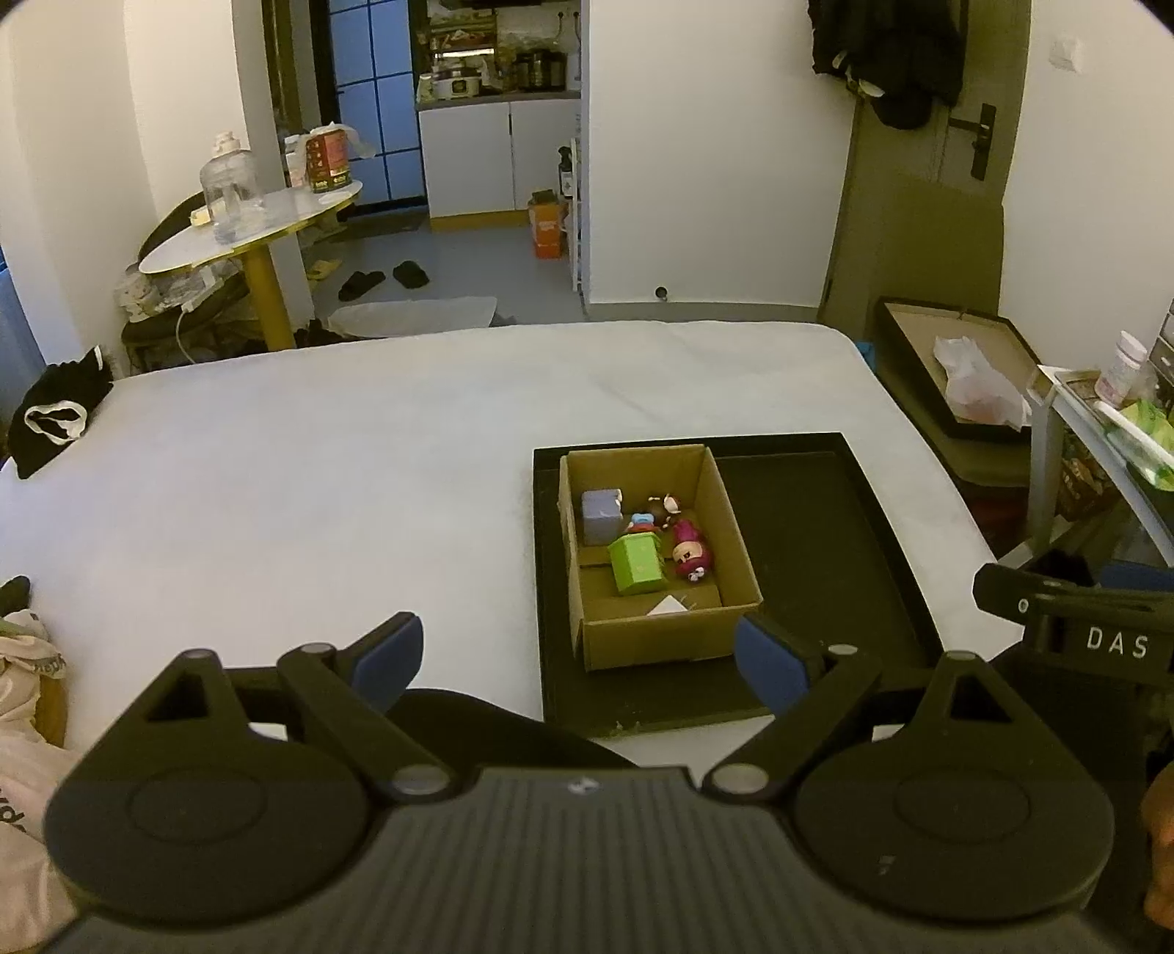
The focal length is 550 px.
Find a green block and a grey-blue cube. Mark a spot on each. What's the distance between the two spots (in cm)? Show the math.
Green block: at (636, 562), depth ≈ 51.7 cm
Grey-blue cube: at (601, 514), depth ≈ 55.6 cm
Difference across the image ≈ 5.5 cm
Depth difference = 55.6 − 51.7 = 3.9 cm
Total distance = √(difference across the image² + depth difference²) = √(5.5² + 3.9²) = 6.7 cm
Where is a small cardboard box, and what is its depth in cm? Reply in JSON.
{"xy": [663, 632], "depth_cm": 43.5}
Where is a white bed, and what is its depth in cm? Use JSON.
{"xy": [330, 470], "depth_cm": 69.0}
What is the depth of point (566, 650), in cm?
50.0
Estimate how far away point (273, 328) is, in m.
1.138
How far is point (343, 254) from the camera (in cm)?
256.9
